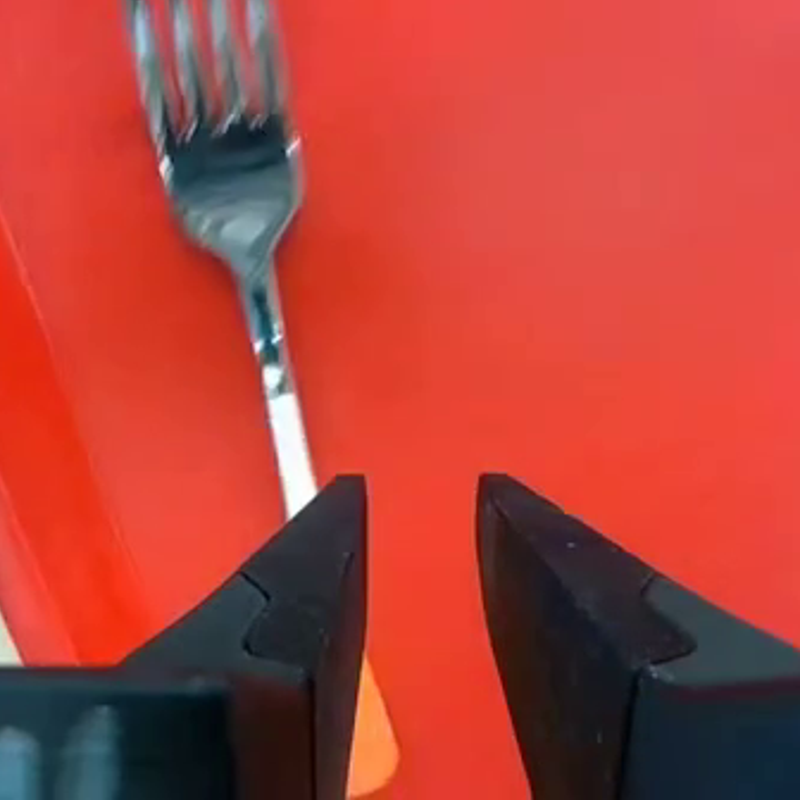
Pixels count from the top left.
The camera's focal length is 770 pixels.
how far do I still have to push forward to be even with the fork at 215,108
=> approx. 5.9cm
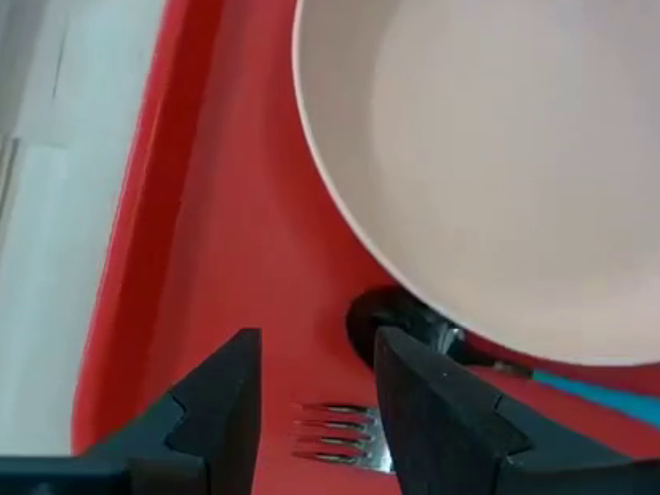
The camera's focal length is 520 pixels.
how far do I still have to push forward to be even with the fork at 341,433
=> approx. 8.5cm
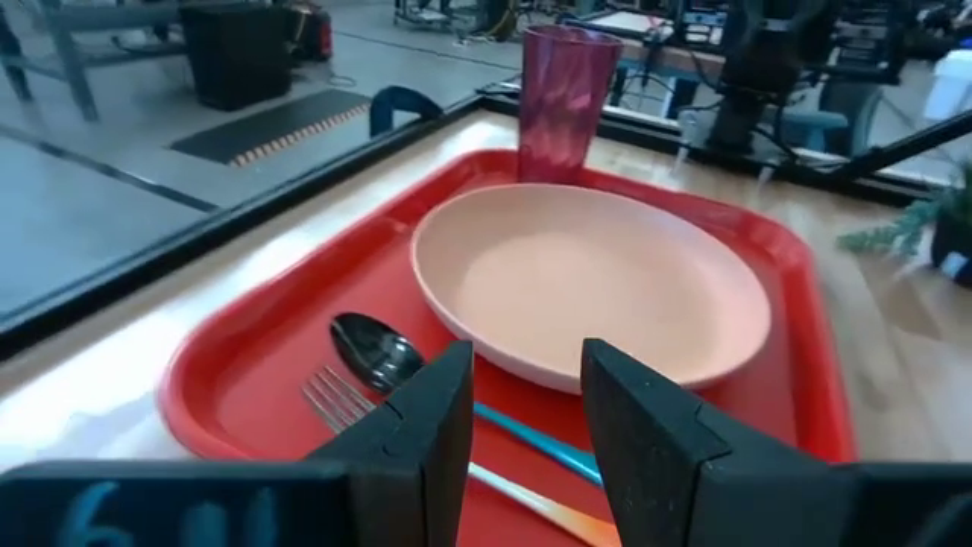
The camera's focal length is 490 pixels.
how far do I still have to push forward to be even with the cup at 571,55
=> approx. 34.7cm
